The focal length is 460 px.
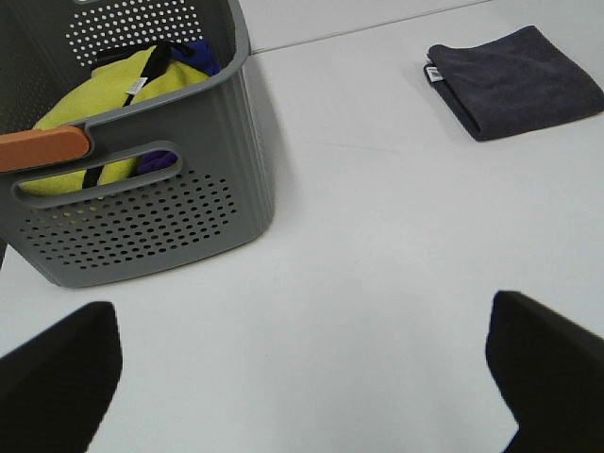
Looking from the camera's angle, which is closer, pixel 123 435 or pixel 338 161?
pixel 123 435

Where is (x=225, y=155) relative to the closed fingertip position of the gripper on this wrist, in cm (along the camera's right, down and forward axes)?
(-5.6, -6.9, 22.5)

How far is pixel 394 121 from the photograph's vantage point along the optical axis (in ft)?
1.766

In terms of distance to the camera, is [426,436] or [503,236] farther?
[503,236]

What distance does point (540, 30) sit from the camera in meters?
0.610

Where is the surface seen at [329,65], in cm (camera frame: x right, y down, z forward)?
(4.0, -18.8, 62.5)

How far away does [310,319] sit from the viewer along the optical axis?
38.9 cm

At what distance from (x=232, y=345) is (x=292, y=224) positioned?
131 millimetres

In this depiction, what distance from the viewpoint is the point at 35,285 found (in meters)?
0.449

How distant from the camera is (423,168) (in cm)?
48.4

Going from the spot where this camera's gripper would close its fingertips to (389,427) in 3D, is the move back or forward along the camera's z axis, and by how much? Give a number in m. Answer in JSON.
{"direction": "forward", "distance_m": 0.206}

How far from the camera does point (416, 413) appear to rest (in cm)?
33.0

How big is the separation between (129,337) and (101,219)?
108 mm

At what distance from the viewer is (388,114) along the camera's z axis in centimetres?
54.7

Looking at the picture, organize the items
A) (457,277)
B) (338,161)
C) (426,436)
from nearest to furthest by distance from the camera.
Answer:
(426,436), (457,277), (338,161)

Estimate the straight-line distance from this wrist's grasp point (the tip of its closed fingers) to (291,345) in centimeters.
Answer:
26.8

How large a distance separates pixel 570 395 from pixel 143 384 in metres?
0.347

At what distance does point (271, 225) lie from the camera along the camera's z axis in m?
0.460

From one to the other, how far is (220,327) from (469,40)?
49.3 centimetres

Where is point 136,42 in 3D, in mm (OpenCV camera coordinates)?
(-209, -208, 598)

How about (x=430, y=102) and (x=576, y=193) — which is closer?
(x=576, y=193)

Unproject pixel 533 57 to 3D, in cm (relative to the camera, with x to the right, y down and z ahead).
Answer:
(27.3, -17.4, 55.1)

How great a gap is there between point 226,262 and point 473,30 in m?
0.468

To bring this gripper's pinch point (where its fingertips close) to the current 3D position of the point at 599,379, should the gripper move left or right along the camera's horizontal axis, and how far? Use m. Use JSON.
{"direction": "right", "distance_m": 0.051}

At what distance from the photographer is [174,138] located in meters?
0.320

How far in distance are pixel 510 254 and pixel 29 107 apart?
511 millimetres

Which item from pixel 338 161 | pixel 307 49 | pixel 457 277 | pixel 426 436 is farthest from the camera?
pixel 307 49
